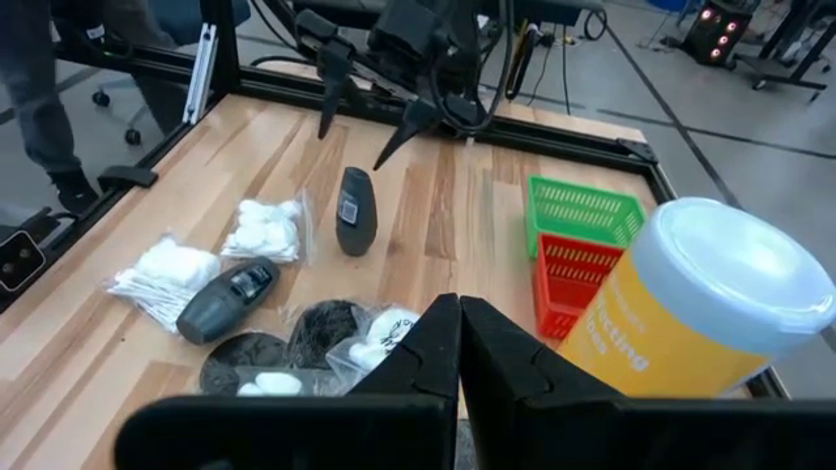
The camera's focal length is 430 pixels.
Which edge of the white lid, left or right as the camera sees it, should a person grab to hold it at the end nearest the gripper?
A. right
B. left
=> B. left
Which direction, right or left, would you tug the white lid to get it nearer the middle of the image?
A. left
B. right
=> A. left
